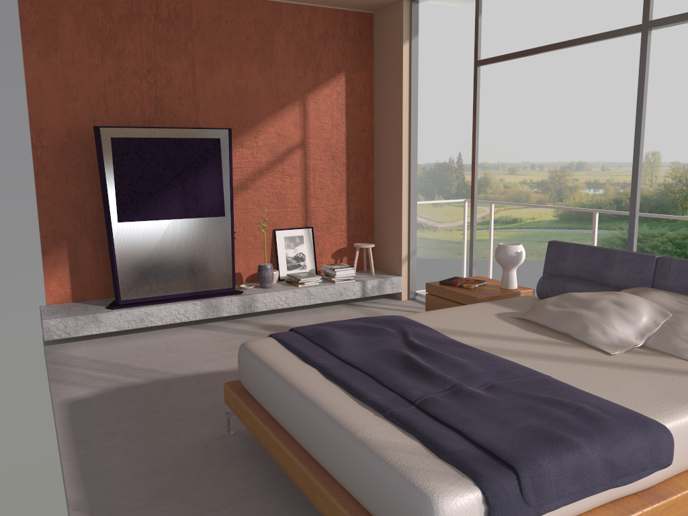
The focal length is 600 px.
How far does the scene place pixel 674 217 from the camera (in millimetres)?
4664

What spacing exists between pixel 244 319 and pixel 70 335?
1.59 m

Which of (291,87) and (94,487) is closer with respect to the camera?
(94,487)

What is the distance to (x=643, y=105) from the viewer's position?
13.1 ft

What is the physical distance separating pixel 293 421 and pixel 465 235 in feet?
15.5

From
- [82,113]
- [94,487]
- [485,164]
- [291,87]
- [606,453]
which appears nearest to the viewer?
[606,453]

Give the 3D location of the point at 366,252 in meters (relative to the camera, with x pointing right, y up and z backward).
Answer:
(0.26, 0.07, -6.98)

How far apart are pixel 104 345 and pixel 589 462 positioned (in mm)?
4239

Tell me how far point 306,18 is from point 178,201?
2.42 meters

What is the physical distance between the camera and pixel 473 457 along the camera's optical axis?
1.95m

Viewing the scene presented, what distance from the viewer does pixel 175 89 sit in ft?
18.7

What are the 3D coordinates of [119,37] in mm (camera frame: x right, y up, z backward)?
(-2038, 1995, -5402)

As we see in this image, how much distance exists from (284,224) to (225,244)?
3.06 ft

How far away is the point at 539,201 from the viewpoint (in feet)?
73.3

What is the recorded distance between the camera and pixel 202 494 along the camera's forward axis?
2.80 m

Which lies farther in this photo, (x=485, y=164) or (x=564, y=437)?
(x=485, y=164)

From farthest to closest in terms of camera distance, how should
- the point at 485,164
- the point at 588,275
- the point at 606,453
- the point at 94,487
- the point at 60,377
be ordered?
the point at 485,164
the point at 60,377
the point at 588,275
the point at 94,487
the point at 606,453

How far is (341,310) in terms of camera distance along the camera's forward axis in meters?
6.19

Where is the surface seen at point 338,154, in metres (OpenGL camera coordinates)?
(-0.06, 1.15, -6.63)

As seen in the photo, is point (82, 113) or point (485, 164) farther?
point (485, 164)

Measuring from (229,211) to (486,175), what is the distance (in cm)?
1829

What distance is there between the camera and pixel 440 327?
3.50 meters

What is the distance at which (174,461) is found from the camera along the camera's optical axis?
3.11 meters
